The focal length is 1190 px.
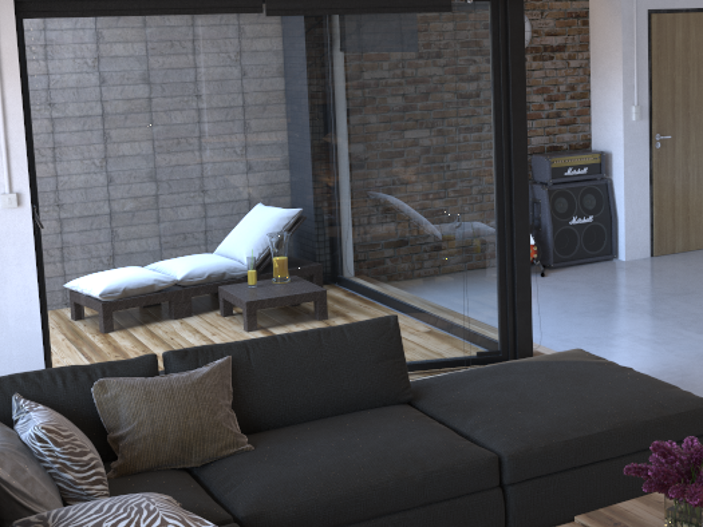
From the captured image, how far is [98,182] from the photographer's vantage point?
6.13 metres

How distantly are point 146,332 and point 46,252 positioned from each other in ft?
2.12

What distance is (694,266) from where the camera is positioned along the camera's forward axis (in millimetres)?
9623

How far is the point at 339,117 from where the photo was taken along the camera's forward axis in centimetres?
621

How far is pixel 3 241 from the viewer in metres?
5.23

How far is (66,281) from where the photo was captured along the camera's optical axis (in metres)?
6.21

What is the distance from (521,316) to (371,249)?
913 millimetres

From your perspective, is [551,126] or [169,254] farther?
[551,126]

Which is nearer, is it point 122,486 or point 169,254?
point 122,486

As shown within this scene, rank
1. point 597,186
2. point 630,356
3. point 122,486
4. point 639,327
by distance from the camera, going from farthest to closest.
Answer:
point 597,186 > point 639,327 > point 630,356 > point 122,486

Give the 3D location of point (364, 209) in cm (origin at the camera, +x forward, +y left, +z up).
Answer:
(632, -7, 29)

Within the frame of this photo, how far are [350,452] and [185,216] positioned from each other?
93.0 inches

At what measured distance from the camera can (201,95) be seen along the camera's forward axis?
6109 millimetres

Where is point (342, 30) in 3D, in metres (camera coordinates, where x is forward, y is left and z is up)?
(6.13, 0.05, 1.21)

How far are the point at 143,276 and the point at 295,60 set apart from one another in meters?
1.35

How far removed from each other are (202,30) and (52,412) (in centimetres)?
264

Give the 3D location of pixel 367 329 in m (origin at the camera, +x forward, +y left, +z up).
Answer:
(4.76, -0.07, -0.26)

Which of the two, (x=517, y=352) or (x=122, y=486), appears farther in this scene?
(x=517, y=352)

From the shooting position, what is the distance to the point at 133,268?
623 centimetres

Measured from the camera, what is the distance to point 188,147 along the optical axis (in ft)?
20.2

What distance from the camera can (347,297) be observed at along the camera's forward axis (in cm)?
640

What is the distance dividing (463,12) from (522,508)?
293cm

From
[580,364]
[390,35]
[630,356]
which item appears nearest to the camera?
[580,364]
